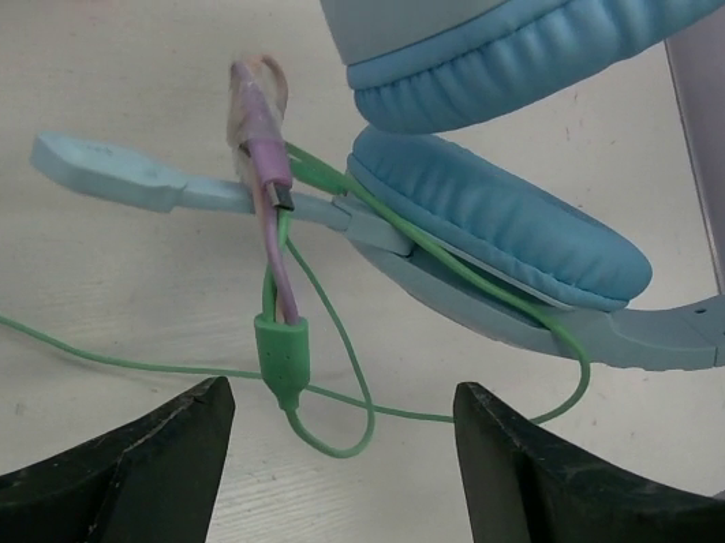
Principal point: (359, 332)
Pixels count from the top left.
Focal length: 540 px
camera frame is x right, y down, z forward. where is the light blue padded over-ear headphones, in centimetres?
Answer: (1.7, -6.1, 12.1)
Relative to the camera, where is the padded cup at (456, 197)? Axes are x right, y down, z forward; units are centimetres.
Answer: (2.8, -3.9, 15.5)
